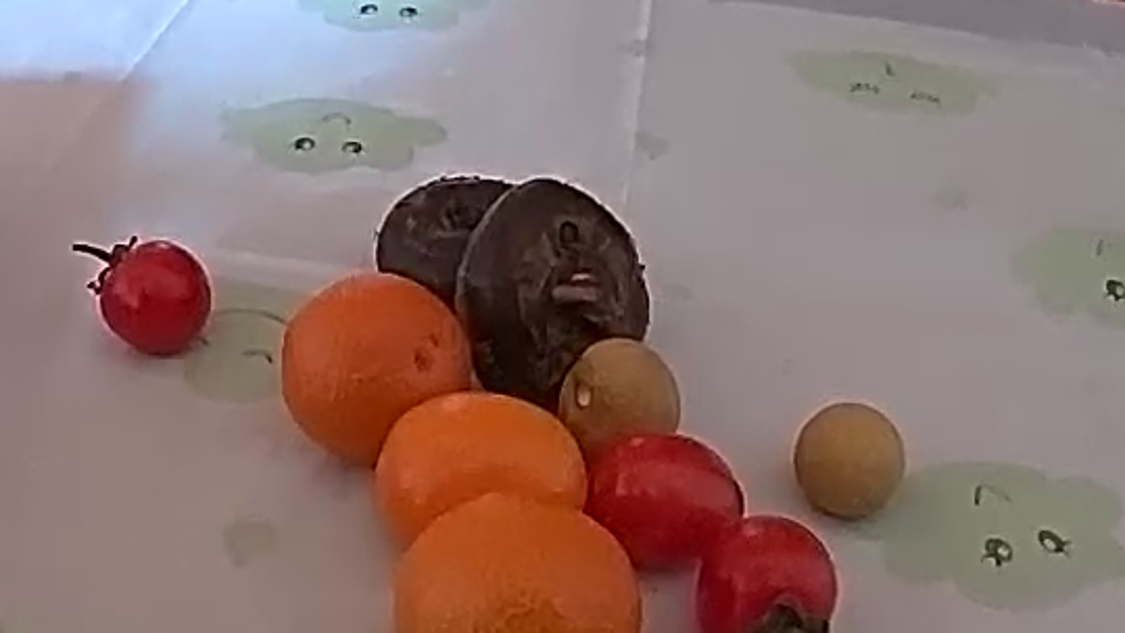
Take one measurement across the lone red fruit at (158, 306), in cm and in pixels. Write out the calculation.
Physical size ≈ 3.0 cm
Endpoints: (132, 238), (177, 355)
Apparent size = √((177 - 132)² + (355 - 238)²) = 125 px
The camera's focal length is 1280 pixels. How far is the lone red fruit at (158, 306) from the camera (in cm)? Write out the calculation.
Distance = focal length × physical size / apparent size = 1280 × 3.0 / 125 = 30.7 cm
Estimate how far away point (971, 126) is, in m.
0.397
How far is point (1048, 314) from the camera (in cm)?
32.1
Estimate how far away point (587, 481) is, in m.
0.247
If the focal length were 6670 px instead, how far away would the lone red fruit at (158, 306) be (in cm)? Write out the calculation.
Distance = focal length × physical size / apparent size = 6670 × 3.0 / 125 = 160.1 cm
